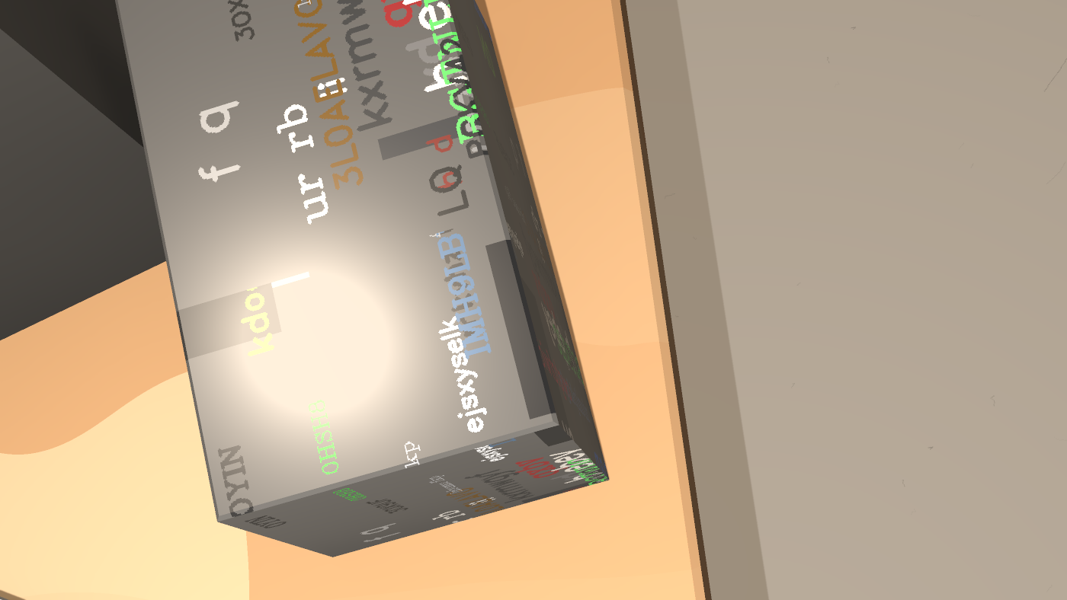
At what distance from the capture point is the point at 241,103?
1.021ft

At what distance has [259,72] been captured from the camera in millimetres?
312

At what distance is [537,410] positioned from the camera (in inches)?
11.28

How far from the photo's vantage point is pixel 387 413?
291mm

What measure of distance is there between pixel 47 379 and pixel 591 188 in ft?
0.45

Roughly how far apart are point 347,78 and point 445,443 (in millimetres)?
74

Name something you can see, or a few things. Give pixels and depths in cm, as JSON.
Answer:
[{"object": "box", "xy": [355, 266], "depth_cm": 29.9}]

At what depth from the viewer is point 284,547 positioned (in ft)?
1.20

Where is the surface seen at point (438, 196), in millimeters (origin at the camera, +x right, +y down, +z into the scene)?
(-18, -19, 300)

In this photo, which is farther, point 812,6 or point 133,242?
point 812,6

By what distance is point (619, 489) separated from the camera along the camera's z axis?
0.36 metres

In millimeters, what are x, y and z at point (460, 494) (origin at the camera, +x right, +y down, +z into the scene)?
(-15, 40, 327)

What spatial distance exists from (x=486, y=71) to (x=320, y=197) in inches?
2.40

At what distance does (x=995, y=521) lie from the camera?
1.24 m

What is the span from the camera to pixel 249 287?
0.30 meters

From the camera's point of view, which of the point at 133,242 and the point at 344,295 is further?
the point at 133,242

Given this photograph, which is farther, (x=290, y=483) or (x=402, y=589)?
(x=402, y=589)

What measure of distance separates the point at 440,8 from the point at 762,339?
1.02 m
